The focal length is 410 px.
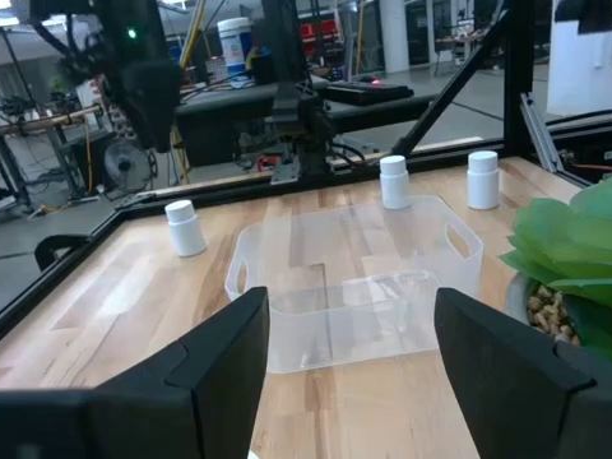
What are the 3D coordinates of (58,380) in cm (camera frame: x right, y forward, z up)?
(-24.2, 40.3, -14.8)

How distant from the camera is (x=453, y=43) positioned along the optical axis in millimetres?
4054

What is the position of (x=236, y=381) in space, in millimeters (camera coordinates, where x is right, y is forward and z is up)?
(-13, 77, -28)

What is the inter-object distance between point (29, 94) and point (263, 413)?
4.517m

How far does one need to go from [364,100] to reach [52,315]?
65.5cm

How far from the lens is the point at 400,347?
347 millimetres

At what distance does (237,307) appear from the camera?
91 millimetres

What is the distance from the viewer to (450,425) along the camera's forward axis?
277 mm

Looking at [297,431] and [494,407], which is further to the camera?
[297,431]

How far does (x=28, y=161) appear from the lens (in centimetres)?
402.0

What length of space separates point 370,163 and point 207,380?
80.0cm

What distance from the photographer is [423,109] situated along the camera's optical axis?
33.68 inches

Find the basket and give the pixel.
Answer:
(349, 300)

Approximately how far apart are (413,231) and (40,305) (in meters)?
0.510

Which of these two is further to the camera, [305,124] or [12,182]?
[12,182]

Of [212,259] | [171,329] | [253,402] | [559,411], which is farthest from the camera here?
[212,259]

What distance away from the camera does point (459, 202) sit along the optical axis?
2.197ft

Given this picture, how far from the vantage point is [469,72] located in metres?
0.779
